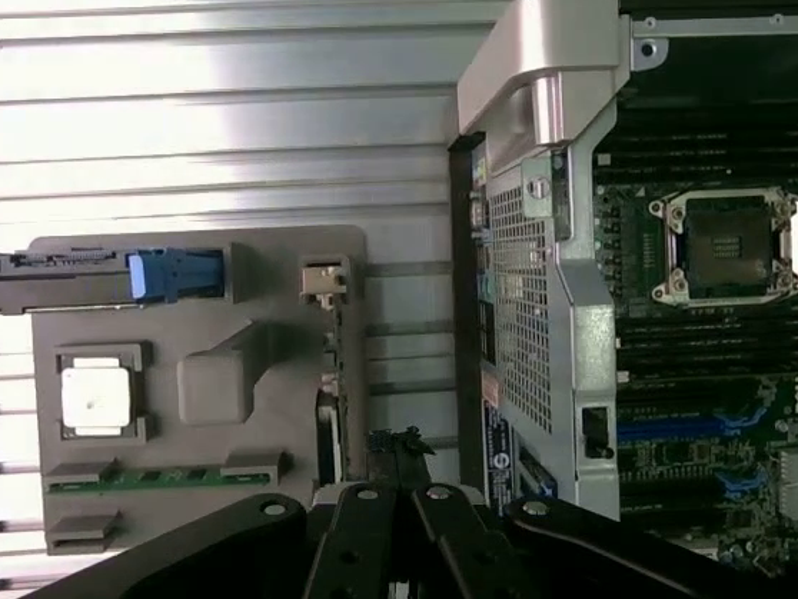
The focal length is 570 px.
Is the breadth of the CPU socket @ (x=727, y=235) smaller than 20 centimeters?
yes
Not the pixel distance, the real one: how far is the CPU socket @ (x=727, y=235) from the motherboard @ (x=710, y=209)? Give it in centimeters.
2.0 centimeters or so.
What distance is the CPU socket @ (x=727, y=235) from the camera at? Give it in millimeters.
Depth: 362 millimeters.
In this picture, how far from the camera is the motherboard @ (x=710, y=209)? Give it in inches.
Its depth is about 14.2 inches.
